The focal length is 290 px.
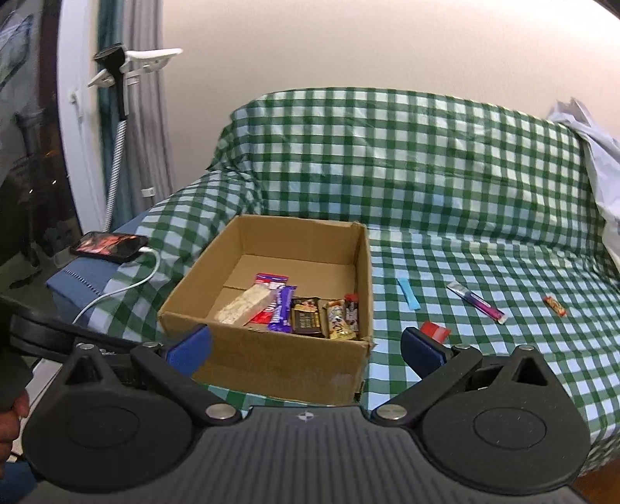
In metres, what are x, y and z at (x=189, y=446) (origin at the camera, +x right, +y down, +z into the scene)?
(-0.023, 0.036, 0.044)

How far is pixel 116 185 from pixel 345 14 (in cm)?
95.6

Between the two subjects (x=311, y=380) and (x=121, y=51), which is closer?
(x=311, y=380)

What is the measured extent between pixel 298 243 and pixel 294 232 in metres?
0.029

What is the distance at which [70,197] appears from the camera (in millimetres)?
887

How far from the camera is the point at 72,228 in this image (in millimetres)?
1337

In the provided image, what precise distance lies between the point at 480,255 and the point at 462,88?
22.75 inches

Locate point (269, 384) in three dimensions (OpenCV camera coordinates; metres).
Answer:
(-0.052, 0.175, 0.376)

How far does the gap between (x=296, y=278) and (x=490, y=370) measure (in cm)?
54.2

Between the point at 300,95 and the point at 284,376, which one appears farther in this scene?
the point at 300,95

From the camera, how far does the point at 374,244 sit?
79.0 cm

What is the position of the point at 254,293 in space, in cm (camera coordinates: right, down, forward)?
(-9.3, 6.0, 50.4)

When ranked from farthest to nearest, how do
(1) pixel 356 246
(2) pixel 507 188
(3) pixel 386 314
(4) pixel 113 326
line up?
(2) pixel 507 188, (1) pixel 356 246, (3) pixel 386 314, (4) pixel 113 326

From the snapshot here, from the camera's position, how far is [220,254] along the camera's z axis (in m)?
0.555

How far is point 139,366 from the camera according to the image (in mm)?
73

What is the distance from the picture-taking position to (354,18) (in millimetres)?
720

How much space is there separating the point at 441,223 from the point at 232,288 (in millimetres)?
621

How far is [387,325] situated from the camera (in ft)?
1.735

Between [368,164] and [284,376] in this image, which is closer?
[284,376]

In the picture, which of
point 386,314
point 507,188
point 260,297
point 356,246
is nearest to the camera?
point 260,297

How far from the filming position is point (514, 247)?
2.404ft

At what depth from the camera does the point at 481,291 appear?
594 mm

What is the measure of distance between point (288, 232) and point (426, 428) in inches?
23.79
